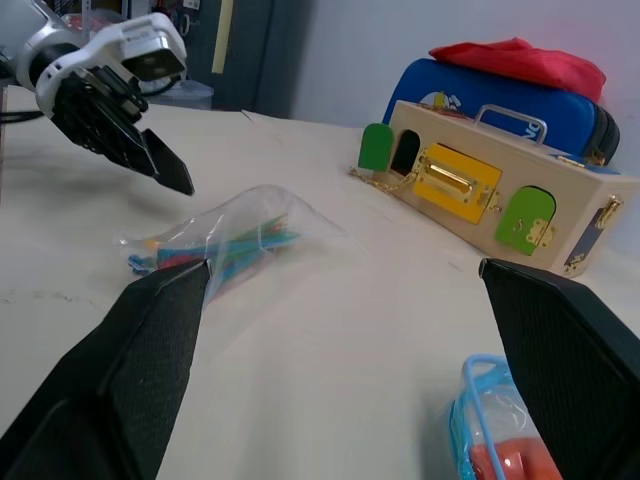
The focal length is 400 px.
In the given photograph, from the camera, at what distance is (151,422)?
0.215 feet

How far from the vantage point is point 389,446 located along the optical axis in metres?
0.22

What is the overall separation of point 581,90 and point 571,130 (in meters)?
0.12

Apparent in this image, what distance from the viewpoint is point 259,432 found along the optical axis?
20.8 centimetres

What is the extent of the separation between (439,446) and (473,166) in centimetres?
37.2

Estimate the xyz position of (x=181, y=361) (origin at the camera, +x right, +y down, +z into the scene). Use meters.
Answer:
(-0.028, 0.025, 0.081)

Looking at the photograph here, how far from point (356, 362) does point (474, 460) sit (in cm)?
9.8

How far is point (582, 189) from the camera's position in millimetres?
421

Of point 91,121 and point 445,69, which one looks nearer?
point 91,121

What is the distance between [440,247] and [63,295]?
0.38 meters

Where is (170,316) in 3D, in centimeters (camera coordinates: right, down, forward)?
(-2.8, 1.5, 7.6)

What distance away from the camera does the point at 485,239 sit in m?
0.50

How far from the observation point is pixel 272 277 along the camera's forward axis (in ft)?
1.07

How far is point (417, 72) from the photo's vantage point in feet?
2.57

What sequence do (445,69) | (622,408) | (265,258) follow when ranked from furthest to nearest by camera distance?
(445,69) → (265,258) → (622,408)

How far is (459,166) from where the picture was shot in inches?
20.19

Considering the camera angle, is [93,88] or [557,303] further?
[93,88]

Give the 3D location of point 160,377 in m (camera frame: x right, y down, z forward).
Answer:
(-0.028, 0.025, 0.070)

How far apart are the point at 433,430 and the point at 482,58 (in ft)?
2.04

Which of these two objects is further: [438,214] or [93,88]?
[438,214]

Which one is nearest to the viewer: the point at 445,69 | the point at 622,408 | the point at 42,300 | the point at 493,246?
the point at 622,408

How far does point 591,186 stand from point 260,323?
0.38 metres

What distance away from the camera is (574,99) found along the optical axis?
1.913ft
